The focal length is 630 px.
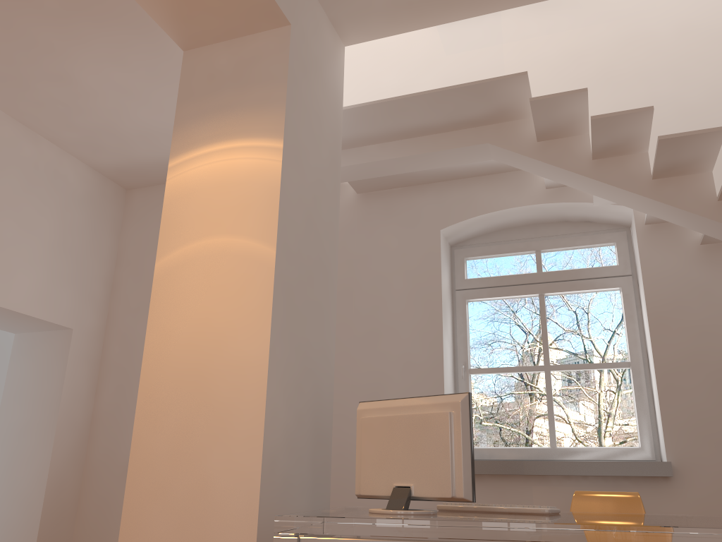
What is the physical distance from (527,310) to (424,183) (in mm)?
2232

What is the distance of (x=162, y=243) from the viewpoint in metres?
2.94

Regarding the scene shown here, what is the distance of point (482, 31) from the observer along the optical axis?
500 cm

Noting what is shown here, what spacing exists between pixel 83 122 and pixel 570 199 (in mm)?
3612

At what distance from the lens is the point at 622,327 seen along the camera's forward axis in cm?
593

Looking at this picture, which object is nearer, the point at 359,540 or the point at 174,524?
the point at 359,540

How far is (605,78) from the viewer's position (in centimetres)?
451

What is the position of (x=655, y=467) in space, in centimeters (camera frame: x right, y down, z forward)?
(168, 112, 357)

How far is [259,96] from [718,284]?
2943 millimetres

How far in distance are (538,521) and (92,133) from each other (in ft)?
14.4

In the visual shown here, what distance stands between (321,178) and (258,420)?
1351 millimetres

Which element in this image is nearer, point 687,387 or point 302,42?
point 302,42

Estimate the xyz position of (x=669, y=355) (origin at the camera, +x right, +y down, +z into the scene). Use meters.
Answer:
(1.87, 0.51, 3.80)

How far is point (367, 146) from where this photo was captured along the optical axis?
422 centimetres

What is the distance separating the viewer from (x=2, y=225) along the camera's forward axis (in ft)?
14.8

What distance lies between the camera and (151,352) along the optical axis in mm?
2765

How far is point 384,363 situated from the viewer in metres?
4.41

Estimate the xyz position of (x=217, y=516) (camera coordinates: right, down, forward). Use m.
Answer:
(-0.55, 0.95, 2.41)

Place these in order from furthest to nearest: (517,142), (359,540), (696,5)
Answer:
1. (696,5)
2. (517,142)
3. (359,540)

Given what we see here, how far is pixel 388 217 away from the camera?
476 centimetres

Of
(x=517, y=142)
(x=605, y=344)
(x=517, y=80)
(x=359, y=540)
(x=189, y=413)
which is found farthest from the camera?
(x=605, y=344)

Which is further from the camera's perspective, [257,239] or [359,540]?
[257,239]

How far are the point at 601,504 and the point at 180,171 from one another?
2741mm
